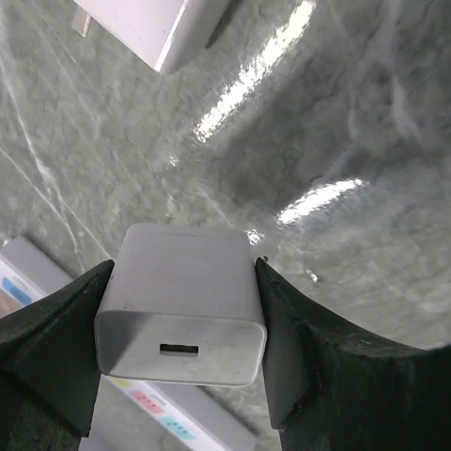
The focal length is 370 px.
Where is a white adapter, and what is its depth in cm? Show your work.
Position in the image: (180, 314)
Endpoints: (102, 298), (261, 310)
Span in pixels = √((261 - 102)² + (310 - 298)²) = 159 px
Real span ≈ 4.9 cm
Distance from the camera = focal length · real span / span in pixels = 370 · 4.9 / 159 = 11.4 cm
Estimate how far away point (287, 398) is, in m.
0.090
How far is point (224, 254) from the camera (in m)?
0.136
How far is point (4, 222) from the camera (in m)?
0.343
